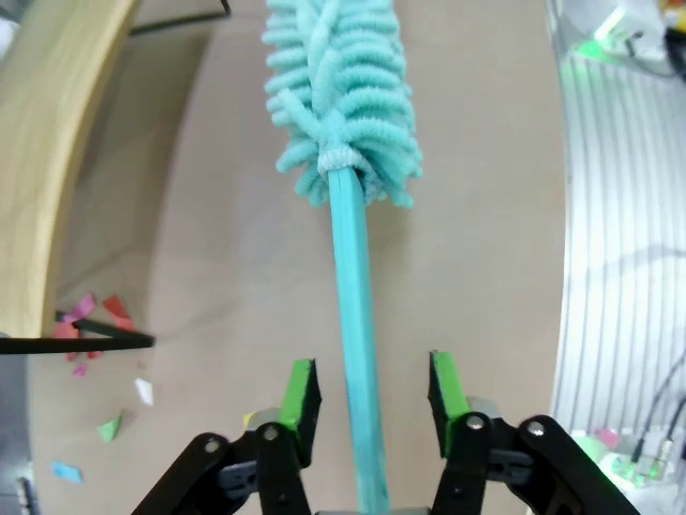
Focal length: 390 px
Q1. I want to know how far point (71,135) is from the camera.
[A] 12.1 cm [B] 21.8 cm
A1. B

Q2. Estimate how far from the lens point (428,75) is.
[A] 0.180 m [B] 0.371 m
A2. B

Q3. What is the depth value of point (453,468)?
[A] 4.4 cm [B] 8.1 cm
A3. B

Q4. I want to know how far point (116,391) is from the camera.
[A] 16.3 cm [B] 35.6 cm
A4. B

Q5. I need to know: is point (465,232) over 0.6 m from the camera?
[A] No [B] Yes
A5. A

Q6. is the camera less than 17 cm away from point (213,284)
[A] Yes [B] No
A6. B

